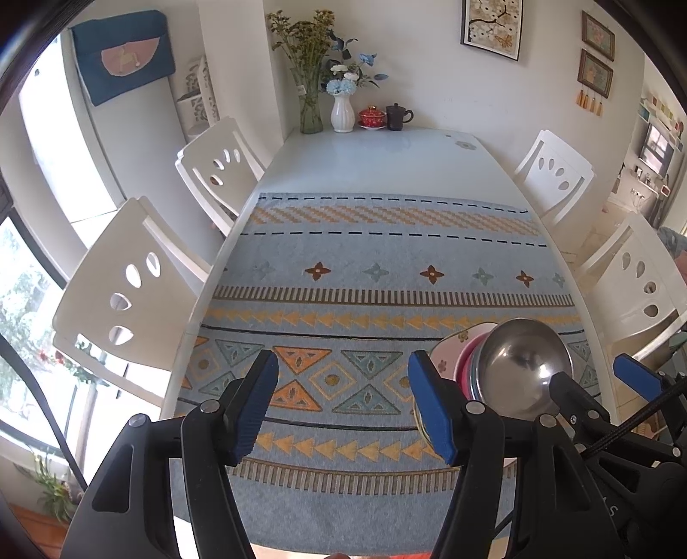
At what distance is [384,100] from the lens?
0.87 metres

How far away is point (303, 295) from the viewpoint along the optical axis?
0.43 metres

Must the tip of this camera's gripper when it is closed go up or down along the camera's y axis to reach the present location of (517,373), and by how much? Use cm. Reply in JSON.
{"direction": "down", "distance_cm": 5.7}

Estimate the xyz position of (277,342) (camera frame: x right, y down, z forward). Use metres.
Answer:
(-0.095, 0.082, 0.381)

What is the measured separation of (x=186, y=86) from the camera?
29.88 inches

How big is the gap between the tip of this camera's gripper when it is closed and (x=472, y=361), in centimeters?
16.6

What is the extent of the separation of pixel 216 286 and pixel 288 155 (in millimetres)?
550

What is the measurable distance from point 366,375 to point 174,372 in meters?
0.30

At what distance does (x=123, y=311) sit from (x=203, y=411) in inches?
18.99

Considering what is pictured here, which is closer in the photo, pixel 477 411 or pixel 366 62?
pixel 477 411

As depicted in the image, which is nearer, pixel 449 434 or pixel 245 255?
pixel 449 434

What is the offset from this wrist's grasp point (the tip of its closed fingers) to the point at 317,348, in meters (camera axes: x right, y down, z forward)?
(-0.034, 0.054, 0.243)

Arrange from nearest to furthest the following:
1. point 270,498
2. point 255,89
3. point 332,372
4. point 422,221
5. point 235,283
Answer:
point 270,498 → point 332,372 → point 235,283 → point 422,221 → point 255,89

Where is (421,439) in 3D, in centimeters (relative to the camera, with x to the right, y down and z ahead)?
(10.3, 19.2, 28.4)

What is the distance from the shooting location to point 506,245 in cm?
48.7

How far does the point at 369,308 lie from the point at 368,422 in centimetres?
17.6

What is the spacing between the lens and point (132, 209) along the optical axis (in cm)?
40.6

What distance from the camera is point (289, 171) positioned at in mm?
712

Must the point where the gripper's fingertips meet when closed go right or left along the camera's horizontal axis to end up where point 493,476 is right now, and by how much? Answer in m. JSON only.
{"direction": "right", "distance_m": 0.042}

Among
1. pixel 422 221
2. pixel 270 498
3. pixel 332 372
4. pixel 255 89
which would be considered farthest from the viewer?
pixel 255 89

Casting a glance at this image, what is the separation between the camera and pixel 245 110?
774 mm

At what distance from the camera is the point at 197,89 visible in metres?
0.75

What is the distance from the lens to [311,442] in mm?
290

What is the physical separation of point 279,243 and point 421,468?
46.1cm

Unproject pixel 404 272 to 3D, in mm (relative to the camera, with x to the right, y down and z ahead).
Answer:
(111, -26, 453)

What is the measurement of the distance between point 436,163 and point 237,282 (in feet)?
2.20

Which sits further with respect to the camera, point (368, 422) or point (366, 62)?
point (366, 62)
